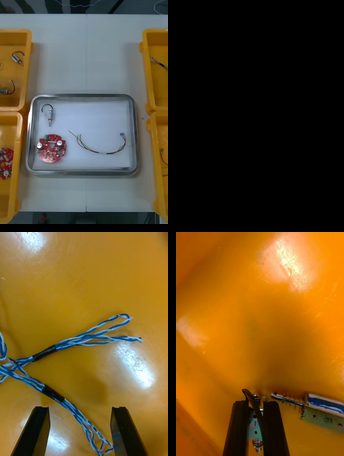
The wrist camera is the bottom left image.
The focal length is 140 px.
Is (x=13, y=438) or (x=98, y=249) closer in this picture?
(x=98, y=249)

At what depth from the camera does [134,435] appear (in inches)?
3.03

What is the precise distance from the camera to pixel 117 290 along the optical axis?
0.093 m

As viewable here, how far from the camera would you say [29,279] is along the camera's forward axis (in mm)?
85

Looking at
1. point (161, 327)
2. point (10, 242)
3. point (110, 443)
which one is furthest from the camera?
point (110, 443)

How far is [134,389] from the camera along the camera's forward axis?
0.114m

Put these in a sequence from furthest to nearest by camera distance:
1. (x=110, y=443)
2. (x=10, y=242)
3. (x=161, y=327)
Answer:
1. (x=110, y=443)
2. (x=161, y=327)
3. (x=10, y=242)

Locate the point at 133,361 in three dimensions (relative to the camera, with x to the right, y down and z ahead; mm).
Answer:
(41, 14, 107)

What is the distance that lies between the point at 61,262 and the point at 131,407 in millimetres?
123

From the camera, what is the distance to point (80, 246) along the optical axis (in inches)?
3.30

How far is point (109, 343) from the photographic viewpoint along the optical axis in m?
0.101

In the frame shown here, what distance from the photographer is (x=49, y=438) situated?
0.116 metres

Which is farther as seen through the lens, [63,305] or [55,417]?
[55,417]

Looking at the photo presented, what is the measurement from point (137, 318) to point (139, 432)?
0.104 m

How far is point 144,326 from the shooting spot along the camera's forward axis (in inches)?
3.97

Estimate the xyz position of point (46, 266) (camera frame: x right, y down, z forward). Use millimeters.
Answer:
(-21, -48, 85)

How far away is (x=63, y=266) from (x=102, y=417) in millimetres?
119

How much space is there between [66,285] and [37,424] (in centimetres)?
8.8

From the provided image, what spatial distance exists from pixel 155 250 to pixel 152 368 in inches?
3.31

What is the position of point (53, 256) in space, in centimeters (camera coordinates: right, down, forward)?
(-1.7, -5.4, 8.4)

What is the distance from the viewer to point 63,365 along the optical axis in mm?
102

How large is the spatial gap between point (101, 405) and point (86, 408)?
0.012m
